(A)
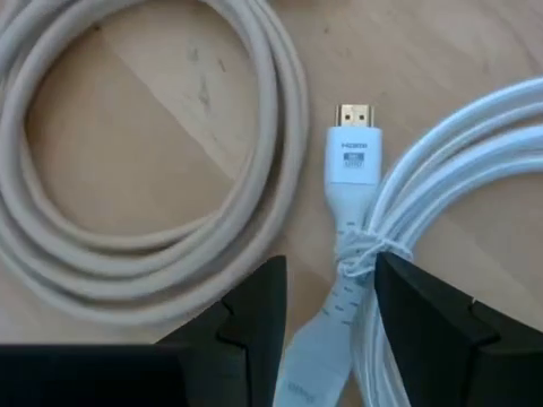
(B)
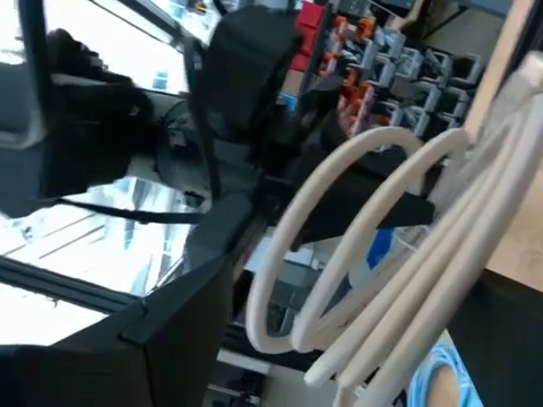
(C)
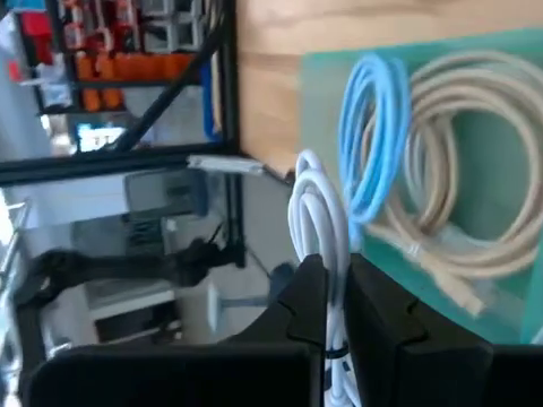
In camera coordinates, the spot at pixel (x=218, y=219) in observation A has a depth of 13 cm.
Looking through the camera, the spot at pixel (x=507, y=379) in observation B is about 7 cm away.
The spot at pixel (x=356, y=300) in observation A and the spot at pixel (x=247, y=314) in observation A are 5 cm apart.
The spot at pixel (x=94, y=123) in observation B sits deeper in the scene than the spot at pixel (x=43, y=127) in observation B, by 3 cm.
